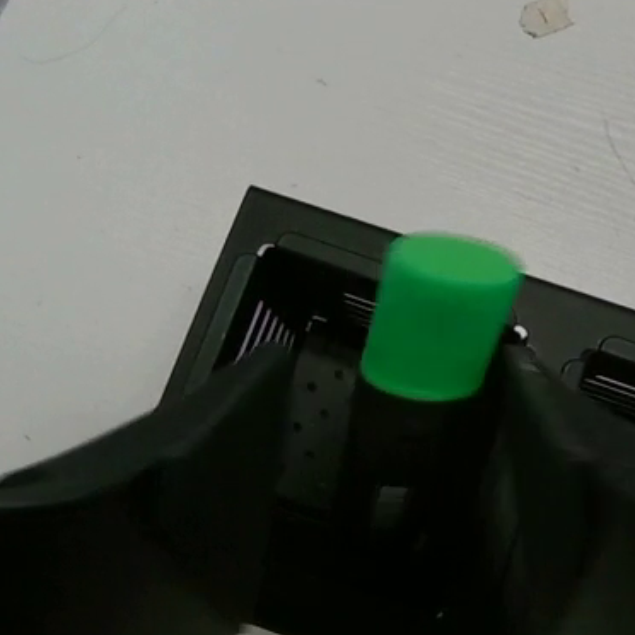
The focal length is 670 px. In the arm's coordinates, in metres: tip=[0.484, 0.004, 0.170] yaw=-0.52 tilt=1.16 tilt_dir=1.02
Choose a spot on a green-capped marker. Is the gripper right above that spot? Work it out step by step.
Green-capped marker: at (448, 291)
Spot straight below the gripper: (393, 360)
Gap right in the picture ~ 0.010 m
Gap up in the picture ~ 0.009 m
Picture right, in the arm's axes = (cos(yaw), sin(yaw)) = (cos(-0.52), sin(-0.52)) = (0.868, -0.497)
Picture up, in the arm's axes = (-sin(yaw), cos(yaw)) = (0.497, 0.868)
Move = gap right * picture right + gap up * picture up = 0.010 * (0.868, -0.497) + 0.009 * (0.497, 0.868) = (0.013, 0.003) m
Target = tip + move = (0.484, 0.004) + (0.013, 0.003) = (0.497, 0.007) m
Length of the move = sqrt(0.013**2 + 0.003**2) = 0.013 m
Lined up (within 0.02 m)? 0.013 < 0.02, so yes
